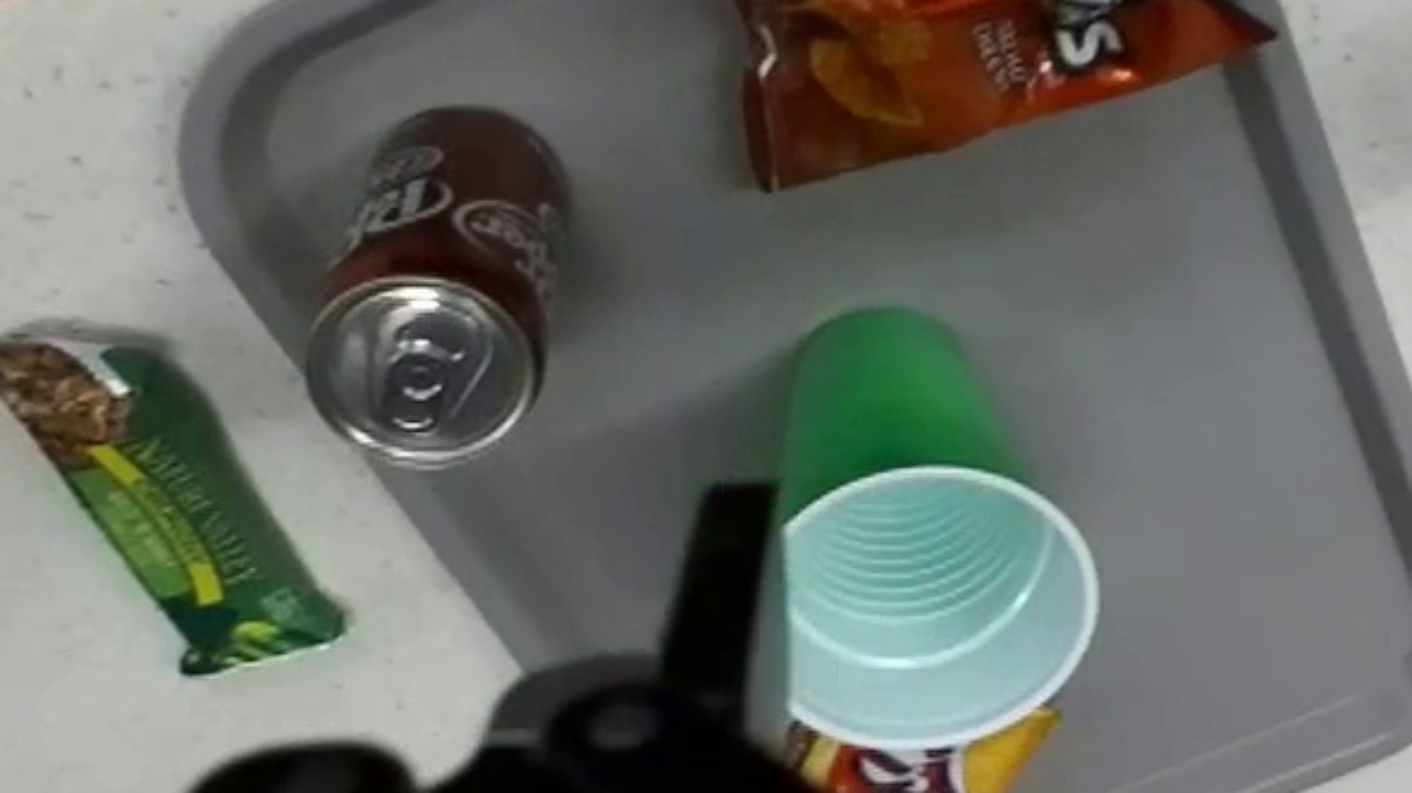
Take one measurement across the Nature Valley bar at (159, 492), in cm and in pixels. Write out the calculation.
Actual size ≈ 4.5 cm
Edge pixels: (103, 531), (230, 446)
Apparent size = sqrt((230 - 103)^2 + (531 - 446)^2) = 153 px
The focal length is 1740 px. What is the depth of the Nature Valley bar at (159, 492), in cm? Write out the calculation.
Depth = focal length * actual size / apparent size = 1740 * 4.5 / 153 = 51.2 cm
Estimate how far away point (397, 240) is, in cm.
42.3
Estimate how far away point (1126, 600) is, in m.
0.613
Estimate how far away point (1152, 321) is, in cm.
55.7
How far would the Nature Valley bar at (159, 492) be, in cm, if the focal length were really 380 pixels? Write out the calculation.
Depth = focal length * actual size / apparent size = 380 * 4.5 / 153 = 11.2 cm
